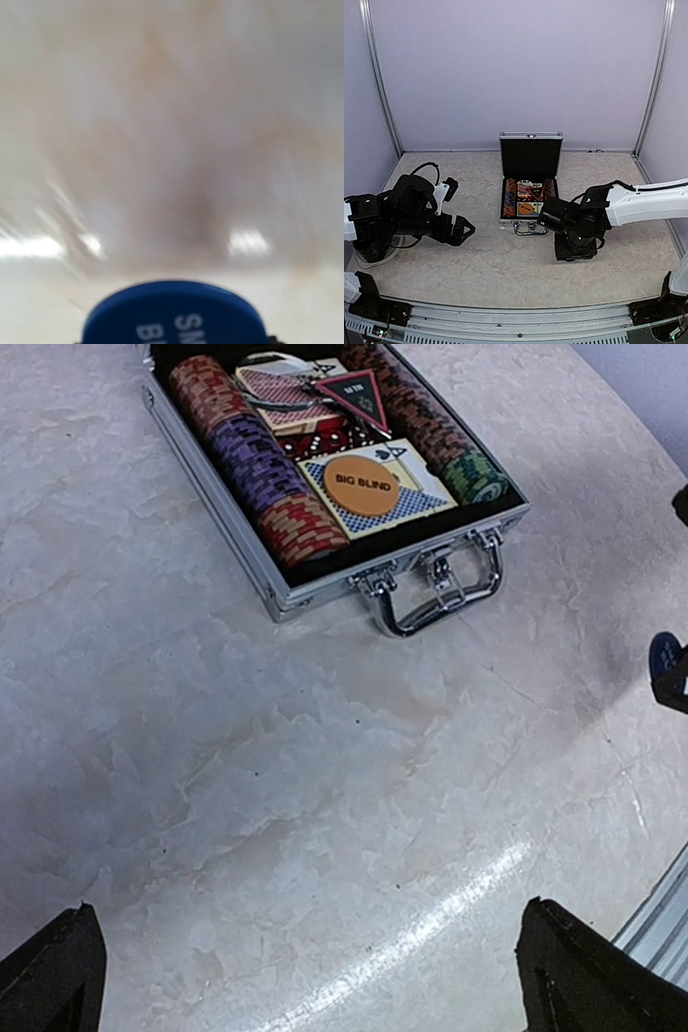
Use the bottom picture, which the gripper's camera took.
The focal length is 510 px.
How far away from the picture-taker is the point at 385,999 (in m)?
0.228

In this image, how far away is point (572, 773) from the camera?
0.306 meters

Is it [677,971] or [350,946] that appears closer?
[350,946]

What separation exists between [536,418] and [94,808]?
20.05 inches

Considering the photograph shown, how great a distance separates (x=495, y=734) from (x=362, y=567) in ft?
0.414

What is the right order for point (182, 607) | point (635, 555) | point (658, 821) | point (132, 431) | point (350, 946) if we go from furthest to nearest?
point (635, 555)
point (658, 821)
point (132, 431)
point (182, 607)
point (350, 946)

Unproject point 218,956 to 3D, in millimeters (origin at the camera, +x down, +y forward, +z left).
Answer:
(128, 213, 58)

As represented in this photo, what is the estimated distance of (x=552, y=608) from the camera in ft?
1.140

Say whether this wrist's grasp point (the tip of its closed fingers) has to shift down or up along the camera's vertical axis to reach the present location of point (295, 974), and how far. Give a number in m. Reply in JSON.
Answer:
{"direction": "down", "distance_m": 0.089}

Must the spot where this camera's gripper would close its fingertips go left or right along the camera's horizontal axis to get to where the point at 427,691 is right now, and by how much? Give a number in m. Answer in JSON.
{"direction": "right", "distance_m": 0.055}

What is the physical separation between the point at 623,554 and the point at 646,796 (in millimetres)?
216

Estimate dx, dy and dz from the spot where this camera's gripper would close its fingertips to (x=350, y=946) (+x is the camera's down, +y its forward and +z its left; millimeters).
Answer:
(79, 139, -11)

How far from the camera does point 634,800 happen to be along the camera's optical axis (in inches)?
12.46

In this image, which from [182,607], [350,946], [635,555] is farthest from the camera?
[635,555]

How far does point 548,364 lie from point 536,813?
53.5 centimetres

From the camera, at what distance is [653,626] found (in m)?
0.384

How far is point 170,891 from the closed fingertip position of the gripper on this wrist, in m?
0.151

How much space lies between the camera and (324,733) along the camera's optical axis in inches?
10.46

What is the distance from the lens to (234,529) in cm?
27.1

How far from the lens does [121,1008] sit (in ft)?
0.624

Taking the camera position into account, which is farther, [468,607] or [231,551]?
[468,607]

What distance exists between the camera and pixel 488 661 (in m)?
0.313

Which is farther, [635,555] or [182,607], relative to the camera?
[635,555]

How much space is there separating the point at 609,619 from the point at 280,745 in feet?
0.922

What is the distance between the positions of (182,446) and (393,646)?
181 mm

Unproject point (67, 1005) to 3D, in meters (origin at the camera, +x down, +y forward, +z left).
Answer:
(0.062, 0.074, 0.053)

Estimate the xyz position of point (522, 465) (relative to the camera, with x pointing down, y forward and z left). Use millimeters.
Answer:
(-194, 399, -160)
